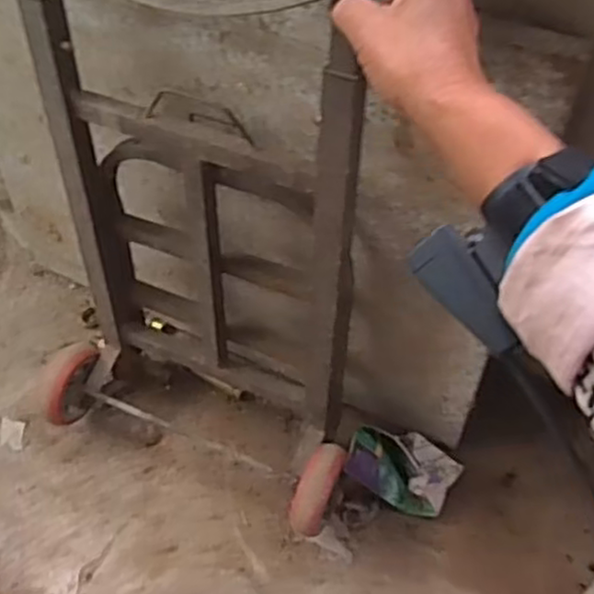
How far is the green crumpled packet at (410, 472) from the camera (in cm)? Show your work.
Edges: (350, 441), (450, 493)
Actual size ≈ 12.2 cm
Size in pixels = √((450 − 350)² + (493 − 441)²) = 113 px
Focal length ≈ 710 px
Distance = focal length × actual size ÷ size in pixels = 710 × 12.2 ÷ 113 = 76.7 cm
